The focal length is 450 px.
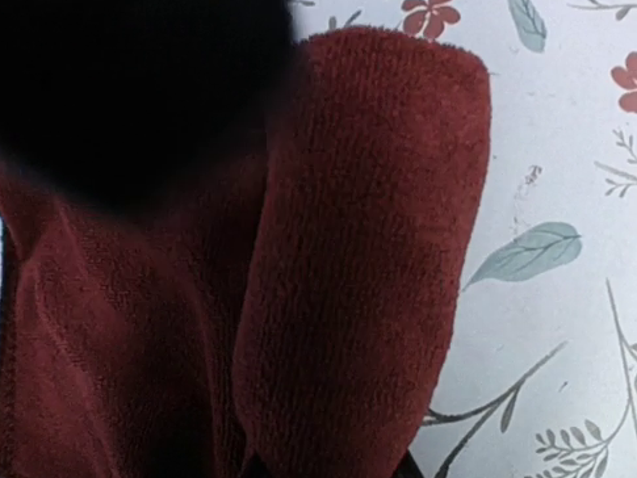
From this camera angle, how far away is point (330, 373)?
73mm

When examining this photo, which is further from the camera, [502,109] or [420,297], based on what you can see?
[502,109]

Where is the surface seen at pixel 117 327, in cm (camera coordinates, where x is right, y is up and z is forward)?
(-6.3, -2.8, 12.9)

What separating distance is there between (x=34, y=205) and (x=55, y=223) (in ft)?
0.06

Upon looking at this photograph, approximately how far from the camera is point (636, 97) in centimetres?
9.3

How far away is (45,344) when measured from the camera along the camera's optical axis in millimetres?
138

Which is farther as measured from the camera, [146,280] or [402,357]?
[146,280]

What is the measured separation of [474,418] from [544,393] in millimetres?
19

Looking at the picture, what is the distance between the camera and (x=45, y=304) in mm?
132

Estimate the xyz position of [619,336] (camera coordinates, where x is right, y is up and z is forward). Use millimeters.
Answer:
(73, -24, 91)

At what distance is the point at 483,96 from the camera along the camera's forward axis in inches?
3.19

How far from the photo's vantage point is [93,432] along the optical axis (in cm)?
12.7

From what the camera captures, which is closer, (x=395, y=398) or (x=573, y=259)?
(x=395, y=398)

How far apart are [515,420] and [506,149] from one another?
6.9cm

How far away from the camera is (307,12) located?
0.423 feet

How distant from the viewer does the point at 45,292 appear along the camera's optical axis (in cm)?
13.3

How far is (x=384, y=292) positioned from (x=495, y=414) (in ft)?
0.18
